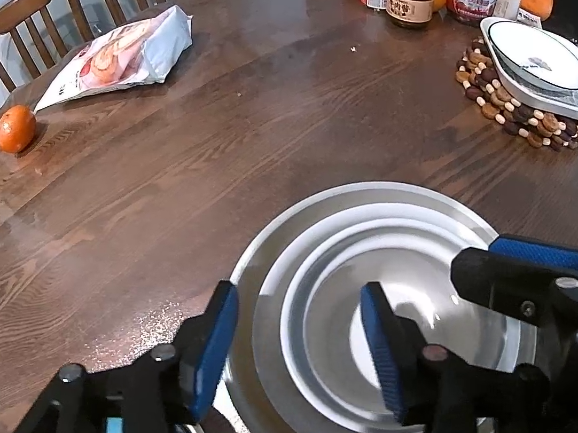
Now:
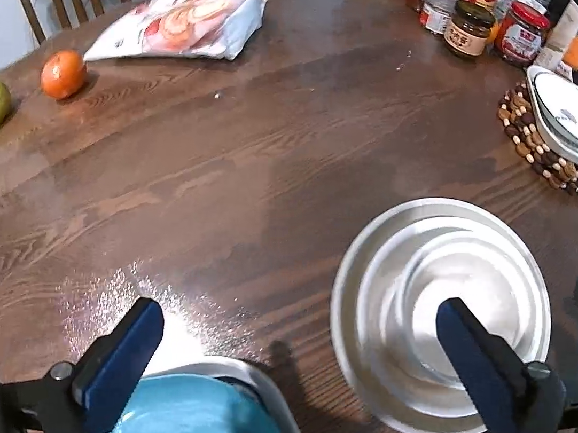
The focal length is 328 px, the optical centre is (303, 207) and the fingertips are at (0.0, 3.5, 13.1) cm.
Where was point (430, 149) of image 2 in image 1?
[377, 130]
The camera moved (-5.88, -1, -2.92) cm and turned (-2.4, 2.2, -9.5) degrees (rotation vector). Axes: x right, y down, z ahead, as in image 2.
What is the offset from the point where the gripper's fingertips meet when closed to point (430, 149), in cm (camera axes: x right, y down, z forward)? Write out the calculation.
Same point in image 1: (377, 130)
Lens distortion: too large to triangulate
Depth ≈ 28.9 cm
Right of the camera ≈ 11.9 cm
Down from the camera ≈ -5.4 cm
From the fingertips = (right, down, depth) - fingertips = (11.9, -5.4, 28.9) - (0.0, 3.5, 13.1) = (11.9, -8.9, 15.8) cm
Is that point where the fingertips would close? no
